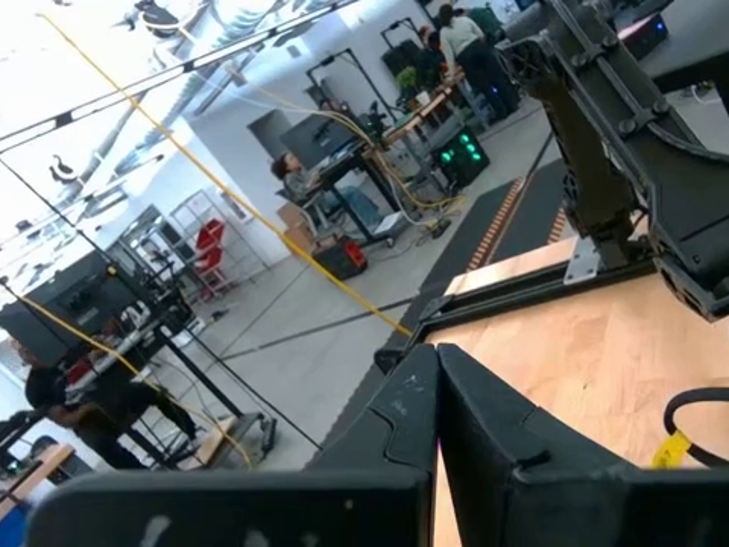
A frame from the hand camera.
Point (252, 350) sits 473.7 cm from the camera.
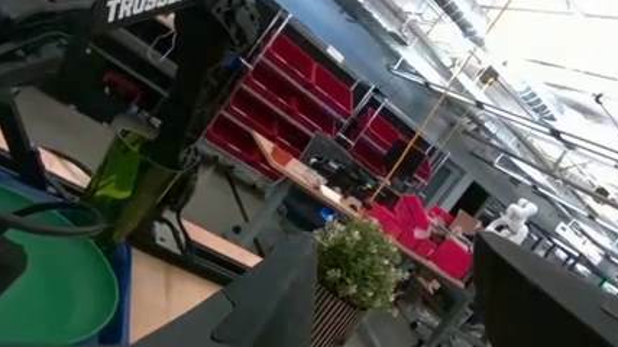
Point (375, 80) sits 525.9 cm from the camera.
